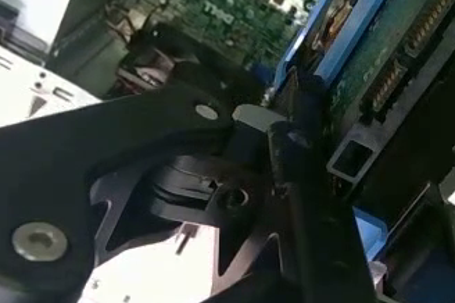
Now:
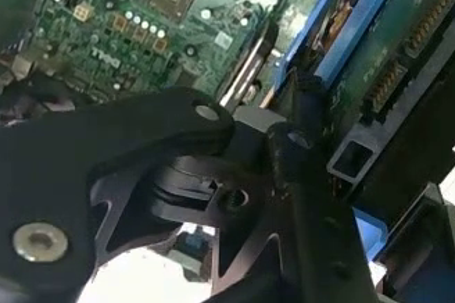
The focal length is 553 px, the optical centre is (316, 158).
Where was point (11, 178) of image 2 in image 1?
on the gripper
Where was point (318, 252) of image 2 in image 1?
on the gripper
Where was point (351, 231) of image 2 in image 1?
on the gripper
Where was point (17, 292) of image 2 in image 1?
on the gripper
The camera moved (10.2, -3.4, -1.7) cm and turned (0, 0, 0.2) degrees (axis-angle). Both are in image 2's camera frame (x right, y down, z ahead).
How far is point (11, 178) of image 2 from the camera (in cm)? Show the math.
In image 1: it moves with the camera, so can't triangulate
Estimated depth ≈ 7.2 cm
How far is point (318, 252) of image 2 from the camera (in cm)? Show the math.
In image 1: it moves with the camera, so can't triangulate
Estimated depth ≈ 8.2 cm
